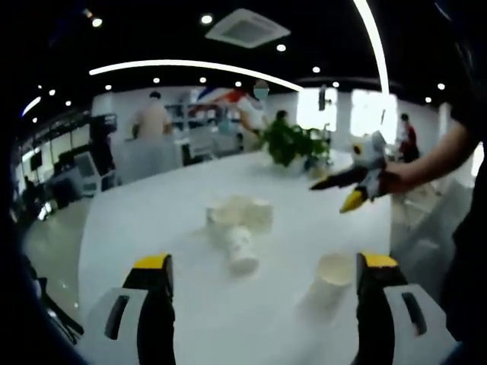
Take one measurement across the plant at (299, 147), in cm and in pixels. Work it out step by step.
True size: about 35.7 cm
Edges: (261, 137), (324, 154)
Size in pixels = sqrt((324 - 261)^2 + (154 - 137)^2) = 65 px
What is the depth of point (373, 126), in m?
3.747
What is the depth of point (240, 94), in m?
5.399
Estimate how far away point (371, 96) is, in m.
3.445
